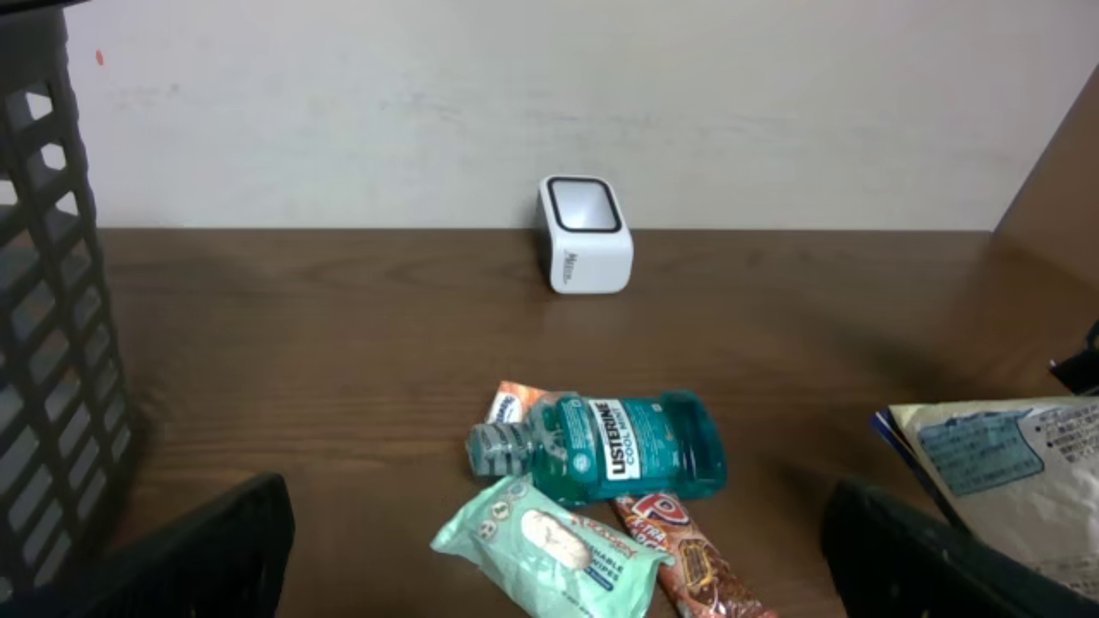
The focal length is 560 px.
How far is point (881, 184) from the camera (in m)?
0.804
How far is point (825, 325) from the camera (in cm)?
61.5
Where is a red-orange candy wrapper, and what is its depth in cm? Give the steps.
Pixel: (708, 591)
Edge pixels: (663, 586), (711, 545)
Size in the image = sqrt((711 - 663)**2 + (586 - 545)**2) = 63 px
Actual size ~ 4.0 cm
Distance from the camera = focal length * actual size / size in the image = 560 * 4.0 / 63 = 35.6 cm
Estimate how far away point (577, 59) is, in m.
0.601
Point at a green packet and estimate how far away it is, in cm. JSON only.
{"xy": [567, 565], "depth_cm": 31.0}
